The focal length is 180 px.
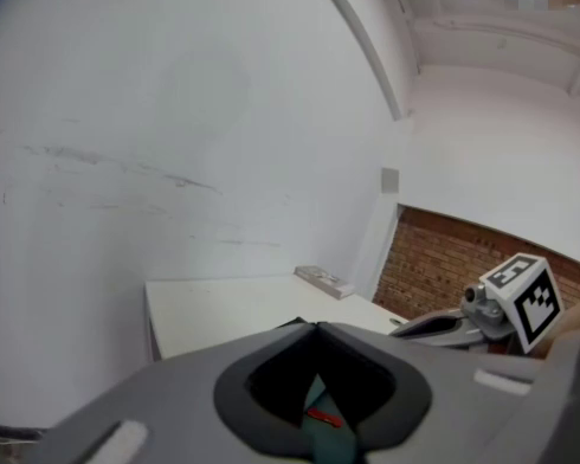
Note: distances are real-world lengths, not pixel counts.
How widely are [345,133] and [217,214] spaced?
75.6 centimetres

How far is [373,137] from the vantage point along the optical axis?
107.0 cm

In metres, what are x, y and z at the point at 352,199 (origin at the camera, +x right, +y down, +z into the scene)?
(0.394, -0.212, 1.086)

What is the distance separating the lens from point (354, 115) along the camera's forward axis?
854 mm

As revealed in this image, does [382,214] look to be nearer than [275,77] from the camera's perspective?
No

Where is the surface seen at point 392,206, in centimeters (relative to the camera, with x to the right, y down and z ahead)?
(85.1, -22.1, 134.0)

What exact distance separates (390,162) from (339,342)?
154.4cm

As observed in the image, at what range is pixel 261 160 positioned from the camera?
0.574 meters

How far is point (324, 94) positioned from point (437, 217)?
4.421ft

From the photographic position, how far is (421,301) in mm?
1224

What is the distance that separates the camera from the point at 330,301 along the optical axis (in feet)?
2.162

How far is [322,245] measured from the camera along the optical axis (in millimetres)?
980

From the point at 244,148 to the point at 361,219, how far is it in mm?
1027

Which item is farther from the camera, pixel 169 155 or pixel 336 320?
pixel 336 320

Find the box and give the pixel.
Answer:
[330, 451]

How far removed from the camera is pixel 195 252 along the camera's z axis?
0.507m

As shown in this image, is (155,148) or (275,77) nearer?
(155,148)

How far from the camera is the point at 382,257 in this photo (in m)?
1.462
